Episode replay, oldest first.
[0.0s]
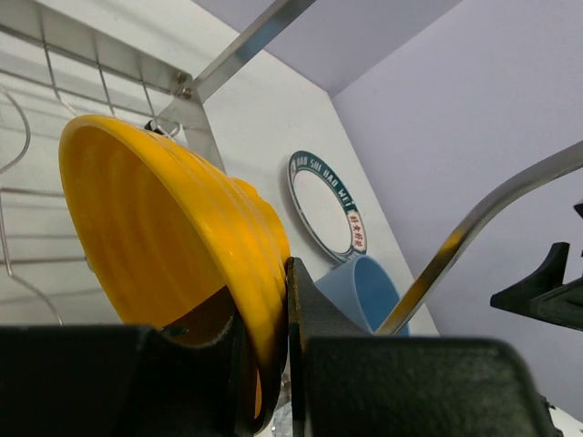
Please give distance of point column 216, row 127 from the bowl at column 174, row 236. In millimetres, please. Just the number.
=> 310
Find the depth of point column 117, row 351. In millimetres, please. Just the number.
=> 34
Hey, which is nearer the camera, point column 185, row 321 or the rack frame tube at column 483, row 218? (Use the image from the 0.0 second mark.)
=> point column 185, row 321
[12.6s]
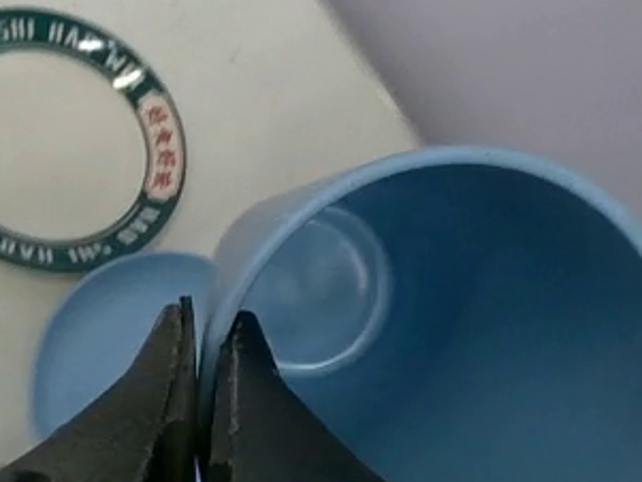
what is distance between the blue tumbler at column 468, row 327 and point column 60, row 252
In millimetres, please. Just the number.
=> 397
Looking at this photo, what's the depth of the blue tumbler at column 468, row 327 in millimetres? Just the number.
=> 206
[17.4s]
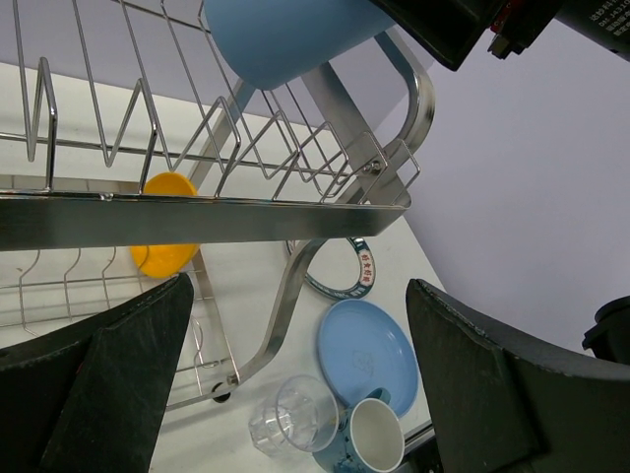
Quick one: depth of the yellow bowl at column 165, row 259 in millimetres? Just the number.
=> 463
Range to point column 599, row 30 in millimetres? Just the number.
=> 176
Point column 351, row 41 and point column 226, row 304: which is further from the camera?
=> point column 226, row 304
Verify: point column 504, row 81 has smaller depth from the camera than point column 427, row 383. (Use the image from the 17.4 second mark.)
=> Nope.
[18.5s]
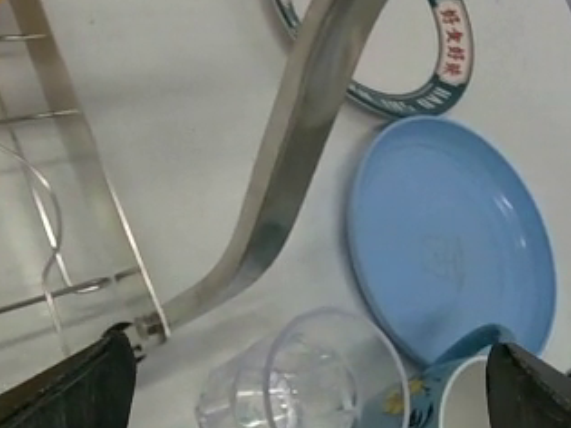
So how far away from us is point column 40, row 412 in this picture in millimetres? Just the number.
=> 105
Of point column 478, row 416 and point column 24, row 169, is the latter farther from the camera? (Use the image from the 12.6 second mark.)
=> Yep.
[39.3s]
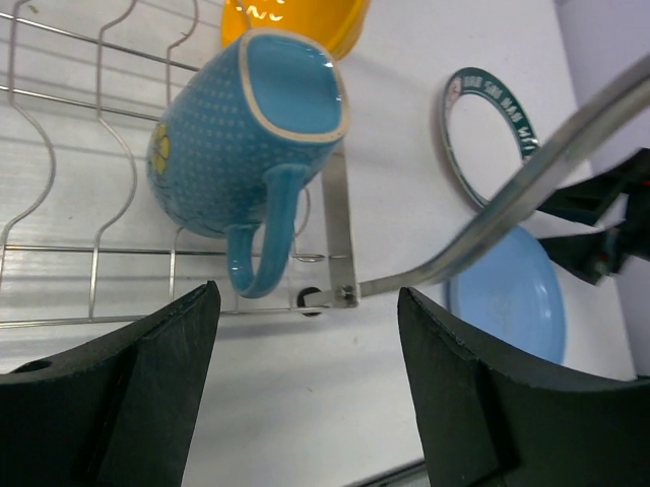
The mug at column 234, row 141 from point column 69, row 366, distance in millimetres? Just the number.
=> 108
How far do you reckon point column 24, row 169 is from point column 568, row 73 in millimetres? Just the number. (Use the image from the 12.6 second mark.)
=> 440
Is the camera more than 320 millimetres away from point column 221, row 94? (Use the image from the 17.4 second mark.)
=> Yep.
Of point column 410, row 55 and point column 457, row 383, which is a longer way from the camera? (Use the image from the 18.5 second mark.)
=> point column 410, row 55
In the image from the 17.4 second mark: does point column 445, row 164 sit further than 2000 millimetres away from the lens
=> Nope.
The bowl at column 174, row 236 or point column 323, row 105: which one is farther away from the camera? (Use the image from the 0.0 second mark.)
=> point column 323, row 105
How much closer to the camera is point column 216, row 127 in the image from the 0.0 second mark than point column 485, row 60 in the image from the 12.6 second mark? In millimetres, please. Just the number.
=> 289
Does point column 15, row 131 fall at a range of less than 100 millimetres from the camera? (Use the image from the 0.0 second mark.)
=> Nope.
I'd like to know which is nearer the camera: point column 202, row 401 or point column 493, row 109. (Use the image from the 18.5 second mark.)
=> point column 202, row 401
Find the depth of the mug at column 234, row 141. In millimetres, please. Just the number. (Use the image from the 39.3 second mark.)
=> 161
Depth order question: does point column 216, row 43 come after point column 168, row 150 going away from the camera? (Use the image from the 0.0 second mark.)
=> Yep.
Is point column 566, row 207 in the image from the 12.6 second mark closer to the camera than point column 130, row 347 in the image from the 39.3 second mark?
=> Nope.
